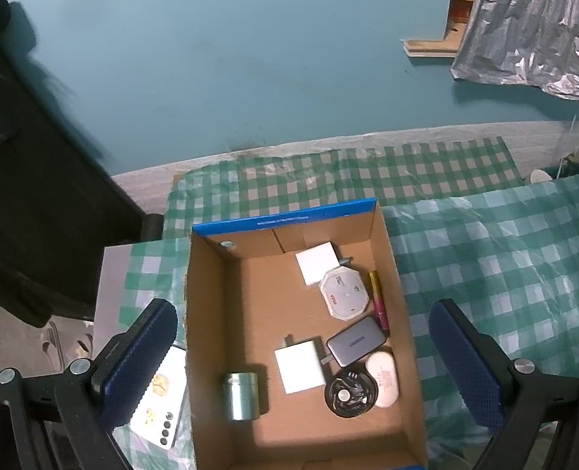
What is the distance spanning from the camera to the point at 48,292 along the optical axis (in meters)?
0.68

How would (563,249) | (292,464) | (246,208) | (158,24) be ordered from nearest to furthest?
(292,464)
(563,249)
(158,24)
(246,208)

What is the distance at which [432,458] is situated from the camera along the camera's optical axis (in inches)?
11.08

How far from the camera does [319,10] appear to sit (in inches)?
20.34

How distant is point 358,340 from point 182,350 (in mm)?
244

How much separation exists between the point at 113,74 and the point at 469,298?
2.938 ft

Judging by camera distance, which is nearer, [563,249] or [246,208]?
[563,249]

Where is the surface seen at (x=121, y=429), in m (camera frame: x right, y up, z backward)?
(-0.263, -0.308, -0.354)

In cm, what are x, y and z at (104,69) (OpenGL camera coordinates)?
(-48.0, 40.7, -59.3)

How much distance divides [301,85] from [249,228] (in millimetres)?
510

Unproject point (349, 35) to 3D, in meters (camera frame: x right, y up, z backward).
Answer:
(0.131, 0.444, -0.574)

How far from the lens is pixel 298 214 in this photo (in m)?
0.35

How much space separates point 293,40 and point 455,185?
0.61m

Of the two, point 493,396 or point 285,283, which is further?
point 285,283

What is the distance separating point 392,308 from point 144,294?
1.216 feet

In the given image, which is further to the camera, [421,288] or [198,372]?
[421,288]

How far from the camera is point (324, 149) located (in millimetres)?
915

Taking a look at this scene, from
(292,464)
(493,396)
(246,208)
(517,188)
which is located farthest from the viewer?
(246,208)

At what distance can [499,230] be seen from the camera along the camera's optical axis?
397 mm

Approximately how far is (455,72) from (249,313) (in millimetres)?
654

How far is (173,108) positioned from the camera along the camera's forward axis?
75.0cm

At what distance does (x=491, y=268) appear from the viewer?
377 mm

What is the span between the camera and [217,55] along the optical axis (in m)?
0.61
